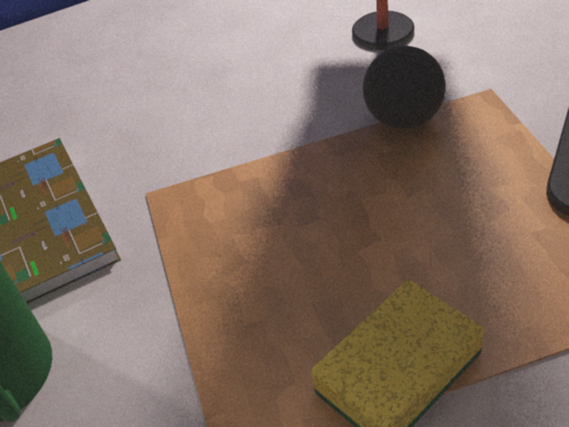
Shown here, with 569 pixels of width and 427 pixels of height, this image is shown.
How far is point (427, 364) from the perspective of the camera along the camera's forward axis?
431 millimetres

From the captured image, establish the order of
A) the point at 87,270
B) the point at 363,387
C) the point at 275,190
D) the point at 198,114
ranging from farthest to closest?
the point at 198,114 → the point at 275,190 → the point at 87,270 → the point at 363,387

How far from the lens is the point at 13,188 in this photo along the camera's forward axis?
23.94 inches

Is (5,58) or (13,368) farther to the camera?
(5,58)

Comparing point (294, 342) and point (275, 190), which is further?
point (275, 190)

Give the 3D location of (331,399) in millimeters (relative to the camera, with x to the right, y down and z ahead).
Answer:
(28, 110, 439)

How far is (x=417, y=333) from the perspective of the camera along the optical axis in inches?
17.56

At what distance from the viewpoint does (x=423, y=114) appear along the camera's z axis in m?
0.583

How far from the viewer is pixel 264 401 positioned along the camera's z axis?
457mm

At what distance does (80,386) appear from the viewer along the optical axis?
484 mm

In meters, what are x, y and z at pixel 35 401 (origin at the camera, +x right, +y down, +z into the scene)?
(-0.162, 0.122, 0.481)

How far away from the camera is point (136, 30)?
78.2cm

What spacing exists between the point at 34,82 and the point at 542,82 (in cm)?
48.3

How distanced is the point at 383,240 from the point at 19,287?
0.866 ft

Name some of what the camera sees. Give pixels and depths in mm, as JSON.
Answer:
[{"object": "ball", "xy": [404, 87], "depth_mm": 569}, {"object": "sponge", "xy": [398, 360], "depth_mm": 435}]

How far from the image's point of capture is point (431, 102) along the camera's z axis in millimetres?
578

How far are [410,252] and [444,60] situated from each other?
0.773 feet

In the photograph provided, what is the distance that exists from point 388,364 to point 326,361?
0.037 m
